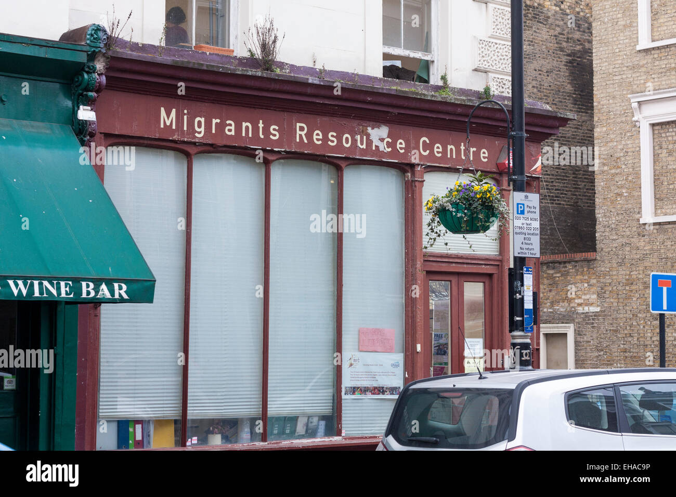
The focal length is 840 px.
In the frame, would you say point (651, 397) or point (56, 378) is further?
point (56, 378)

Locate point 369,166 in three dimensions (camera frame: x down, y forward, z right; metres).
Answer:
(-1.12, 11.39, 0.43)

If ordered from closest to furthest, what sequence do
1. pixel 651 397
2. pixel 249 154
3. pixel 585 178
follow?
1. pixel 651 397
2. pixel 249 154
3. pixel 585 178

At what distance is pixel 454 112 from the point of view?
38.1ft

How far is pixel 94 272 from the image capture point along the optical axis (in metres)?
7.77

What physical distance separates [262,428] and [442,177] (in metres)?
4.29

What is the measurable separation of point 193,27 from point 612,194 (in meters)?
13.1

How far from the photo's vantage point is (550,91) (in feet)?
71.1

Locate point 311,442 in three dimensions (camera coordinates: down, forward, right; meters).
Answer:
(2.42, 10.45, -0.33)

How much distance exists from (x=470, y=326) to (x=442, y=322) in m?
0.51

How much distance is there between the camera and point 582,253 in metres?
20.7

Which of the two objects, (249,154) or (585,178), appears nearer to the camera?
(249,154)

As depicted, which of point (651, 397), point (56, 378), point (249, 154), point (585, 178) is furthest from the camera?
point (585, 178)

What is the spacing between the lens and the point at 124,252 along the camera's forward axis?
8141 mm

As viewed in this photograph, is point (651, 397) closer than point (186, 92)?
Yes

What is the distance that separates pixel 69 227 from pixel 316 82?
395 cm

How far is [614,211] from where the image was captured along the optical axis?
20.3 metres

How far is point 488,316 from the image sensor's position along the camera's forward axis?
12188 millimetres

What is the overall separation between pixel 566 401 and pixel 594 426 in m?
0.29

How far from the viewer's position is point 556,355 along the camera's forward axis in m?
21.6

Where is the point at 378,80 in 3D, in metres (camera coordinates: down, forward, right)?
(-2.28, 11.41, 0.56)

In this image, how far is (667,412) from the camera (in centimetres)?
635

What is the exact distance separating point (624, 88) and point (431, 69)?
33.7ft
